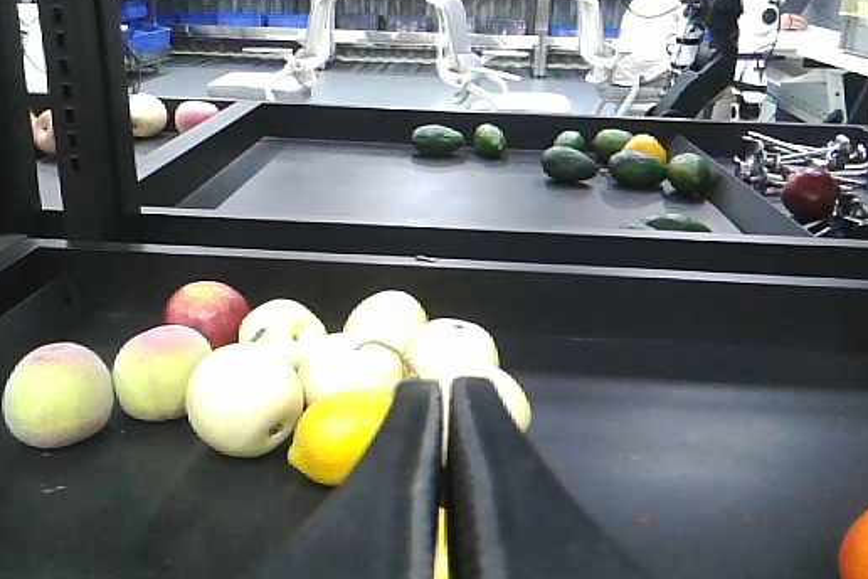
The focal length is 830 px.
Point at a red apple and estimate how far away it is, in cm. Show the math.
Location: (808, 194)
Edge pixels: (803, 170), (818, 217)
Apparent size = √((818 − 803)² + (217 − 170)²) = 49 px
True size ≈ 7.2 cm
Distance from the camera = focal length × true size / apparent size = 830 × 7.2 / 49 = 122.0 cm
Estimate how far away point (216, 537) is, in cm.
54.6
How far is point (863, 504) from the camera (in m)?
0.598
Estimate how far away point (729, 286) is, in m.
0.816
